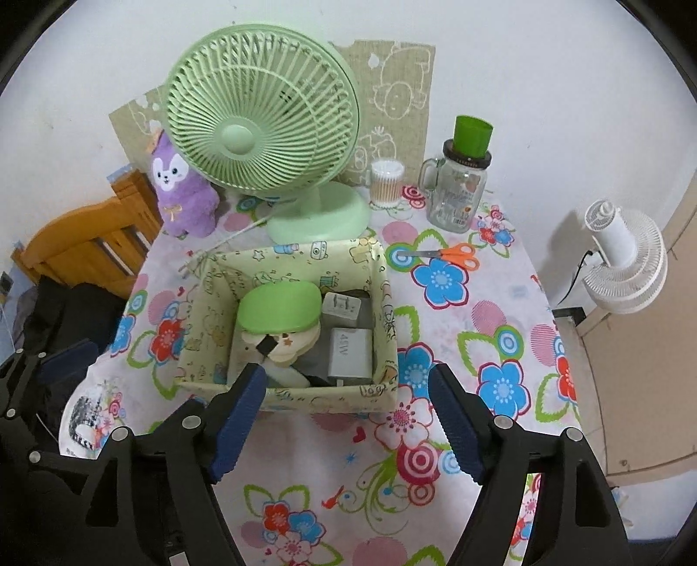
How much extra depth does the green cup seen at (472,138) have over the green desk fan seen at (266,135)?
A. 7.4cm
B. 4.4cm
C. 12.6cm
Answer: A. 7.4cm
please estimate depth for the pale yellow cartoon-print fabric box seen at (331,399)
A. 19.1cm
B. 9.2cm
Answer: A. 19.1cm
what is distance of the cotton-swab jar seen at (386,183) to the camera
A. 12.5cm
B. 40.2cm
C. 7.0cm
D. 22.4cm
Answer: B. 40.2cm
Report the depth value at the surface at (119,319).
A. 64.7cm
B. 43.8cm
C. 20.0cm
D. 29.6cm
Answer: A. 64.7cm
